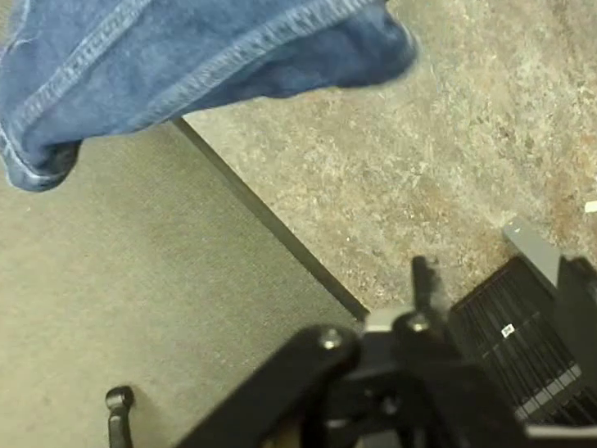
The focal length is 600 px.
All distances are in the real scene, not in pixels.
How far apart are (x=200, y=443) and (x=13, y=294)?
4.753ft

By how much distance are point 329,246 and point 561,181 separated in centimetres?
55.6

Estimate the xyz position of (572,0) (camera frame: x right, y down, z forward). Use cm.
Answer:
(57.4, -47.2, 119.2)

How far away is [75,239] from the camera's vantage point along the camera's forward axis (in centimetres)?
137.2

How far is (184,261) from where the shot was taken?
137.9 centimetres

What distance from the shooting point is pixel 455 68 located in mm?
1251

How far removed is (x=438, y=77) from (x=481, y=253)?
42.4 centimetres

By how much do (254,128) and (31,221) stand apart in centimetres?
50.6

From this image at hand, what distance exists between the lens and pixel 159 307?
141.4 cm

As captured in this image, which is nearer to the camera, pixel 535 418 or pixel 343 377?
pixel 343 377

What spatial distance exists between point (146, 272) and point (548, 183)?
92.6 cm

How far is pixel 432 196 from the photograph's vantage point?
4.392 feet

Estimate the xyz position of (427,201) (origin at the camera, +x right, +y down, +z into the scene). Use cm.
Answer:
(29.3, -5.1, 134.3)

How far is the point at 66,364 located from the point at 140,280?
10.60 inches

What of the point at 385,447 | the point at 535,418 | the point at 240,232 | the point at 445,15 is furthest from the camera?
the point at 385,447

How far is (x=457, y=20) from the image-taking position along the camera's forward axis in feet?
4.000

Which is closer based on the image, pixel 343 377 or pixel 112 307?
pixel 343 377

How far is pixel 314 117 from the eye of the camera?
1.296 meters

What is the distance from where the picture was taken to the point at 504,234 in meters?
1.329

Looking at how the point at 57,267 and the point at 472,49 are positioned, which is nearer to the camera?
the point at 472,49

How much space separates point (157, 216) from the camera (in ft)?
4.425

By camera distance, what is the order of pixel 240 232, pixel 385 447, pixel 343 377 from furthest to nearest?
1. pixel 385 447
2. pixel 240 232
3. pixel 343 377

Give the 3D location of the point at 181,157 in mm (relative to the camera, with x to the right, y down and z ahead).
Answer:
(-241, -140, 1308)
